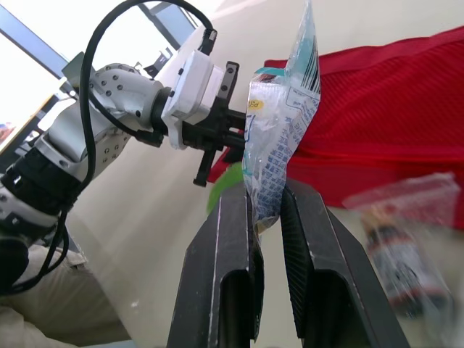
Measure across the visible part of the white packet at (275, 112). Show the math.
Physical span ≈ 1.8 cm
Opposite edges: (248, 103), (308, 124)
Apparent span = √((308 - 248)² + (124 - 103)²) = 64 px
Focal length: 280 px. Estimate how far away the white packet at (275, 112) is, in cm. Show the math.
Distance from the camera = focal length × physical span / apparent span = 280 × 1.8 / 64 = 7.9 cm
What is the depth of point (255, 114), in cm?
8.2
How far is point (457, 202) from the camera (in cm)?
15.7
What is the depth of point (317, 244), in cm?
6.2
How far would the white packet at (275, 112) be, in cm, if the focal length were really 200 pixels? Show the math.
Distance from the camera = focal length × physical span / apparent span = 200 × 1.8 / 64 = 5.6 cm
